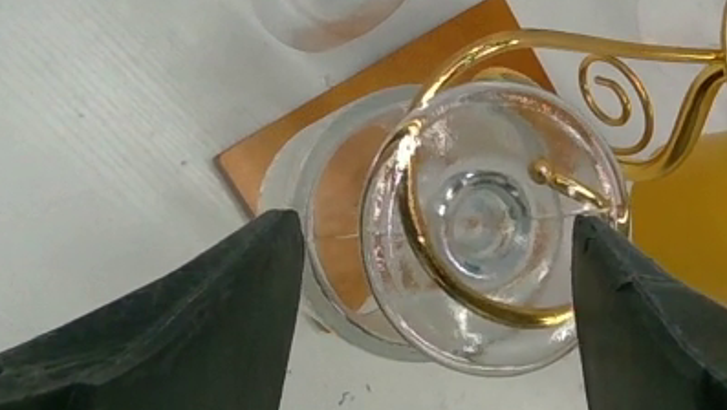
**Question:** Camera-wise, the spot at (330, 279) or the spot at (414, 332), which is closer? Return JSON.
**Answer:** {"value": "spot at (414, 332)"}

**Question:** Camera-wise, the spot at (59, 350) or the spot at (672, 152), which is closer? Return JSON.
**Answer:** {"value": "spot at (59, 350)"}

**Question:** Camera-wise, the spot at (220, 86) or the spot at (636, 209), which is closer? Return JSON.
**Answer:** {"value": "spot at (636, 209)"}

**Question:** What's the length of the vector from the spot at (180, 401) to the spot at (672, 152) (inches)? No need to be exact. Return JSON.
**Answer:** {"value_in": 9}

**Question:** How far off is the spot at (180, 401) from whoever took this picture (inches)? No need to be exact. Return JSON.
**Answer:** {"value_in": 4}

